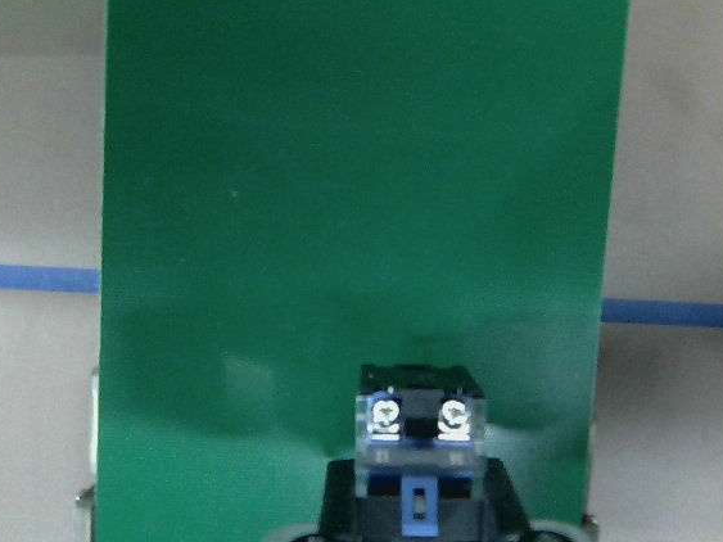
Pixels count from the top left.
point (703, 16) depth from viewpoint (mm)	242
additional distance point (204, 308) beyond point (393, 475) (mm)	33
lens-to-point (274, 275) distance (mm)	176
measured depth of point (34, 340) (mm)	253
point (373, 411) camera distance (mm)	147
